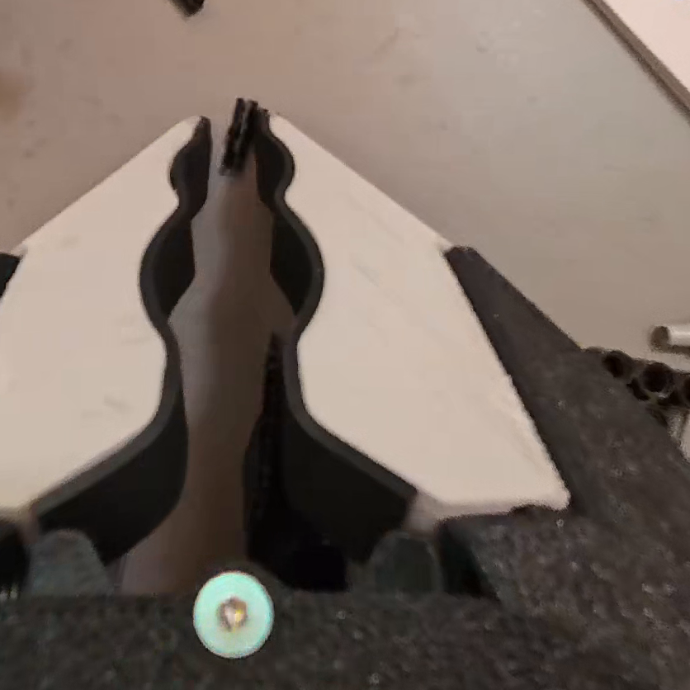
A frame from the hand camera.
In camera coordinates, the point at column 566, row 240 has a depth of 15.3 cm.
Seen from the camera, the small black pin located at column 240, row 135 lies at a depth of 14.3 cm.
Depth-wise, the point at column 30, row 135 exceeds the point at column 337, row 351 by 6.0 cm.
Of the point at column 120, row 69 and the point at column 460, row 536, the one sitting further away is the point at column 120, row 69.
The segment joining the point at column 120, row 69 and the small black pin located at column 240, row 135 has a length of 3.4 cm.
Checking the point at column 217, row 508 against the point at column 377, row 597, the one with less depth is the point at column 377, row 597.
